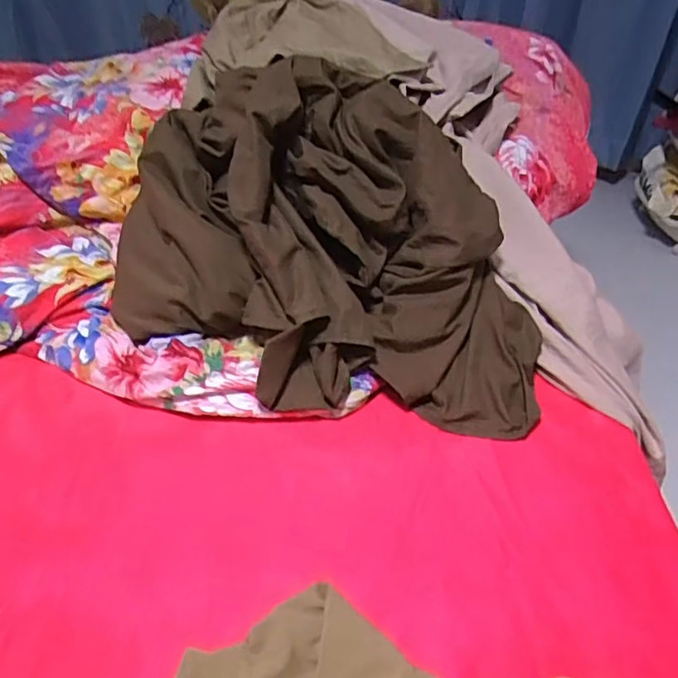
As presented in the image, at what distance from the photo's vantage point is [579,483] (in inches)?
24.82

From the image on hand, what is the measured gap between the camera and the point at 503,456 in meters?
0.640

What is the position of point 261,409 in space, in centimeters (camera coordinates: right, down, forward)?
(-8.7, 8.0, 65.8)

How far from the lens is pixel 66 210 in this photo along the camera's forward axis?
872 mm

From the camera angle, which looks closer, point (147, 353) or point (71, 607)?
point (71, 607)

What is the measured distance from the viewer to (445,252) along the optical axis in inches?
26.97

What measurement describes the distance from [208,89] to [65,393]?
1.580 feet

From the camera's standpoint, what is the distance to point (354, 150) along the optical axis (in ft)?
2.341

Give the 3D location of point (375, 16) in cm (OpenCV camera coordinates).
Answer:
(5.9, -52.6, 95.5)

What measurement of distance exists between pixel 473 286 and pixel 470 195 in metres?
0.111

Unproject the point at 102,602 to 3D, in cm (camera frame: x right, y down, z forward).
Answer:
(-21.4, 23.8, 52.8)

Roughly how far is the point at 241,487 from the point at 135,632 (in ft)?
0.528

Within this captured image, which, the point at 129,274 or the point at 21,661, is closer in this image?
the point at 21,661

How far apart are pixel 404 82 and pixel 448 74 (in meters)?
0.111

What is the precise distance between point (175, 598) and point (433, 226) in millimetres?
479

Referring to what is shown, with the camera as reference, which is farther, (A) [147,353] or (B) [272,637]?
(A) [147,353]

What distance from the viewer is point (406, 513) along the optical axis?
1.947 feet

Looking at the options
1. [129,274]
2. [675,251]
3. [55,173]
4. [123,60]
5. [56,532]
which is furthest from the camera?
[675,251]

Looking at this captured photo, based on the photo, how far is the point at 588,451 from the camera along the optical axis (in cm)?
65.3

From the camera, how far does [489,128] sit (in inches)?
35.03

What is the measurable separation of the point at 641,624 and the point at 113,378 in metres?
0.594

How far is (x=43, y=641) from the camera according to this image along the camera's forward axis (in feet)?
1.672

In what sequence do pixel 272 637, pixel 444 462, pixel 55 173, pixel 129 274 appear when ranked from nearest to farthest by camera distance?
pixel 272 637, pixel 444 462, pixel 129 274, pixel 55 173
